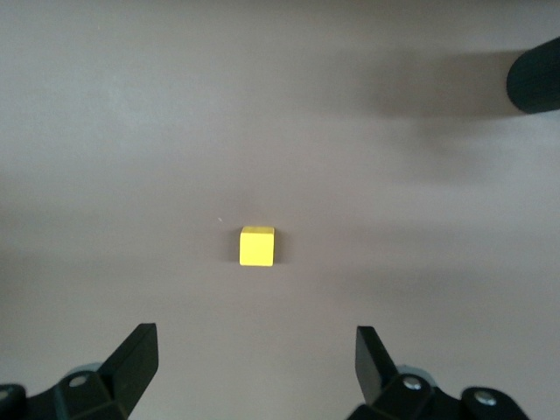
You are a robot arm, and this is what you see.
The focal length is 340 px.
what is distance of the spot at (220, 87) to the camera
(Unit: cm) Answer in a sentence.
I'd say 51.1 cm.
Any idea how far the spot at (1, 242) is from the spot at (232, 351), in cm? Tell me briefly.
Approximately 42.1 cm.
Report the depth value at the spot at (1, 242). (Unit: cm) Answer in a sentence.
The spot at (1, 242) sits about 55.0 cm away.
